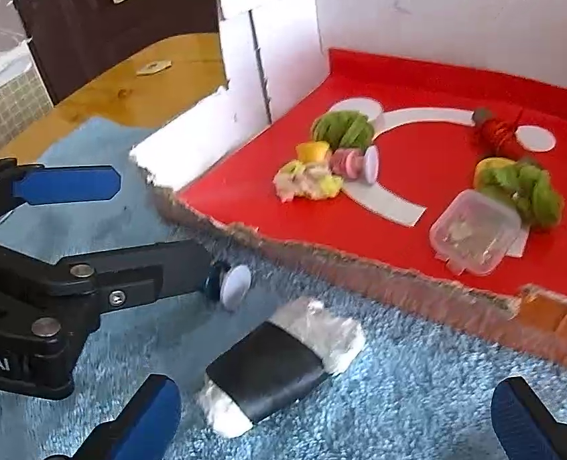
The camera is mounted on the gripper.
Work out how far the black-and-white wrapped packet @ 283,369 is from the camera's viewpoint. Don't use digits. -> one hundred forty-one millimetres
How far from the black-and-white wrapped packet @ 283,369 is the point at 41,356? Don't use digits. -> eighty-six millimetres
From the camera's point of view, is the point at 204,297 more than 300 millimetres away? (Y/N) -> N
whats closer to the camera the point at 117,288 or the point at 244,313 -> the point at 117,288
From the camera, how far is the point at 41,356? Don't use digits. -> seventy-seven millimetres
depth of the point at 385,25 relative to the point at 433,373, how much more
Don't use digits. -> one hundred forty-four millimetres
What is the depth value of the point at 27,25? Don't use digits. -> nine hundred thirty-three millimetres
